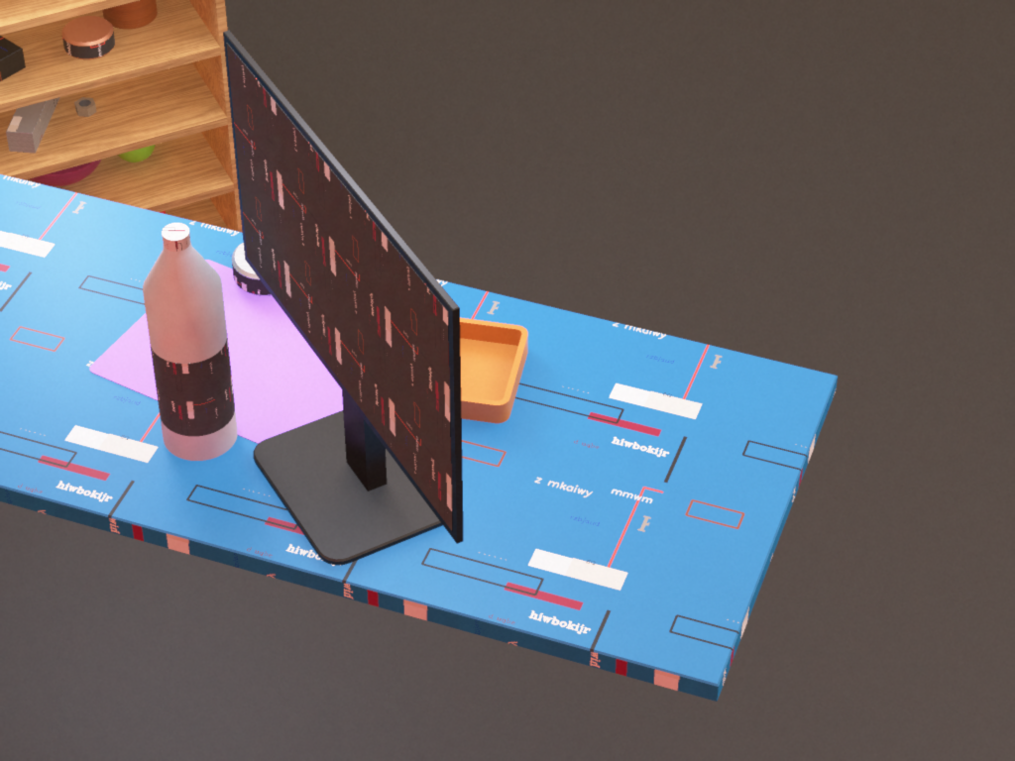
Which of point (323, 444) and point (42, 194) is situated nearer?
point (323, 444)

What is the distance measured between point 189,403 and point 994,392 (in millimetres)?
1749

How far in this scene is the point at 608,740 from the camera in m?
3.44

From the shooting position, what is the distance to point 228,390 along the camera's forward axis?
2723mm

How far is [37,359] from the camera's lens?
2.89m

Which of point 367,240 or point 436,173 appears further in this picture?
point 436,173

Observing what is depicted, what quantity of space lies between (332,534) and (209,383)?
0.731 ft

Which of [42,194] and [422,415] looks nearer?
[422,415]

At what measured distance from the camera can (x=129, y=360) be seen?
288.7 centimetres

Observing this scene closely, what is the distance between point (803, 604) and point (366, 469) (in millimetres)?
1158

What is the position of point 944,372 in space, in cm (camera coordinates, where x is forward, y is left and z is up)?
(402.0, -74.4, 1.4)

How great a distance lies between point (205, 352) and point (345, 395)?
0.16m

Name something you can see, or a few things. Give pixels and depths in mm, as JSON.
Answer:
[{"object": "bottle", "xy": [189, 350], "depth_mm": 2642}]

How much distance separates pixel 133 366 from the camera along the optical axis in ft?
9.45

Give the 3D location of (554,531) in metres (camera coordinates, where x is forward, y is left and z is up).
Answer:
(2.680, -0.054, -0.172)

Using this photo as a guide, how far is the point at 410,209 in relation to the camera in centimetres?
433.8

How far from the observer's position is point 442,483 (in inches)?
95.87

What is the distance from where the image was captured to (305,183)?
98.36 inches
